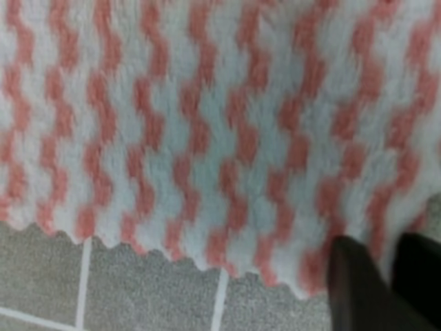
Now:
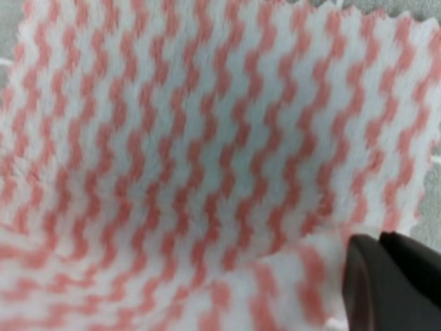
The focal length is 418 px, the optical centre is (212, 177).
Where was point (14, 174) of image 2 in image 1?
out of view
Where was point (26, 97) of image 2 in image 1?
out of view
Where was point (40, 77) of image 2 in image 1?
out of view
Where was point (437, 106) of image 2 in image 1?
out of view
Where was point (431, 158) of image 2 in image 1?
out of view
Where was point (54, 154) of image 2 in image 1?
out of view
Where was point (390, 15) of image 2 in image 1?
out of view
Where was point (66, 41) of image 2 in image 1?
out of view
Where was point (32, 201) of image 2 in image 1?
out of view
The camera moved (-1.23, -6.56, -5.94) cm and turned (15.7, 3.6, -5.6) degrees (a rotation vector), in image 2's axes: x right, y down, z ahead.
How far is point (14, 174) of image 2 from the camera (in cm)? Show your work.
Match in image 1: out of view, so can't triangulate
Depth by eye ≈ 20.6 cm
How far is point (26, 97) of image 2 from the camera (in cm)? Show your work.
Match in image 1: out of view, so can't triangulate
Depth by eye ≈ 20.9 cm
